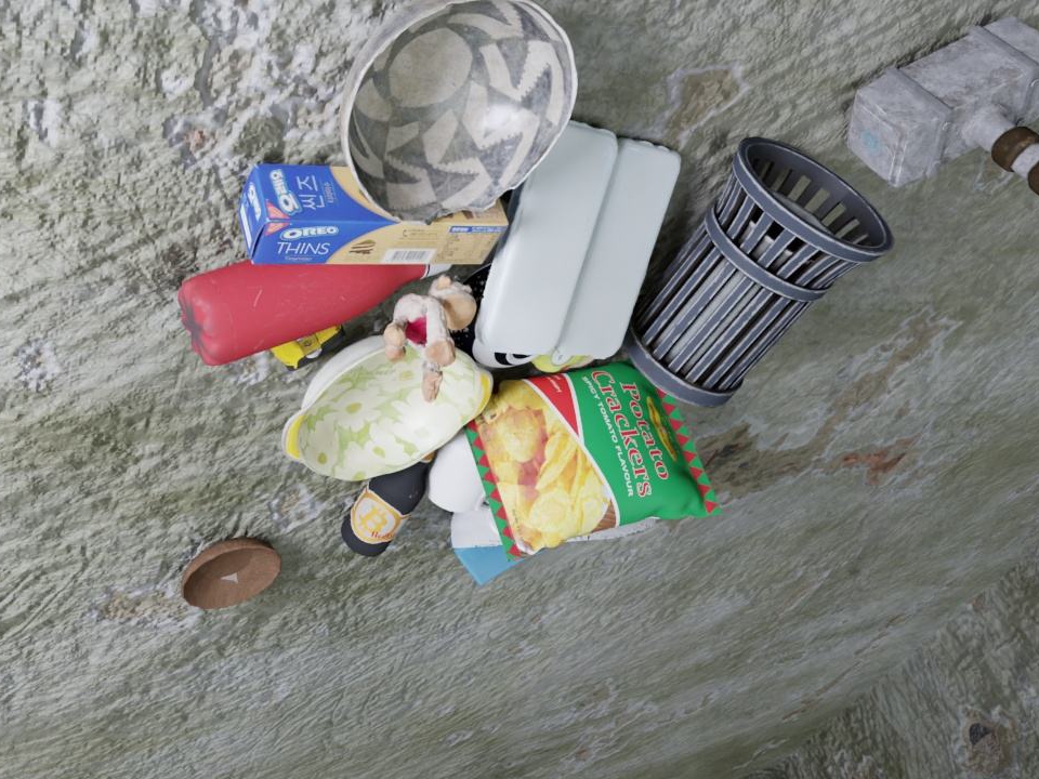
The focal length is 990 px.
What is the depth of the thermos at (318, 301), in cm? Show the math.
Edges: (192, 348), (428, 269)
True size across the line of sight: about 20.6 cm
Size in pixels = sqrt((428 - 192)^2 + (348 - 269)^2) = 249 px
Depth = focal length * true size / size in pixels = 990 * 20.6 / 249 = 81.9 cm
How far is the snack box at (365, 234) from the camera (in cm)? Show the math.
Edges: (239, 216), (506, 218)
True size across the line of sight: about 21.1 cm
Size in pixels = sqrt((506 - 239)^2 + (218 - 216)^2) = 267 px
Depth = focal length * true size / size in pixels = 990 * 21.1 / 267 = 78.2 cm
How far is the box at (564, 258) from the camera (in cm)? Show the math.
Edges: (582, 123), (501, 366)
True size across the line of sight: about 23.1 cm
Size in pixels = sqrt((582 - 501)^2 + (366 - 123)^2) = 256 px
Depth = focal length * true size / size in pixels = 990 * 23.1 / 256 = 89.3 cm
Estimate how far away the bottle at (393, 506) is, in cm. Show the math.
Edges: (431, 454), (360, 555)
True size across the line of sight: about 13.6 cm
Size in pixels = sqrt((431 - 360)^2 + (555 - 454)^2) = 123 px
Depth = focal length * true size / size in pixels = 990 * 13.6 / 123 = 109.5 cm
